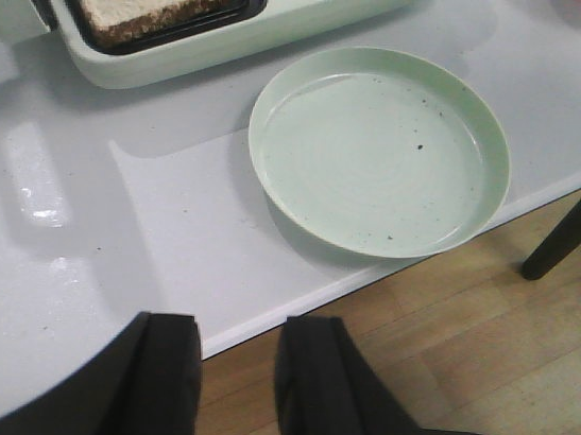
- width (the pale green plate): 182 mm
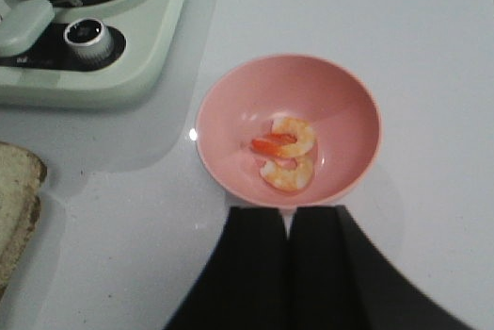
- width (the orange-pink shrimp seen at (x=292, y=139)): 43 mm
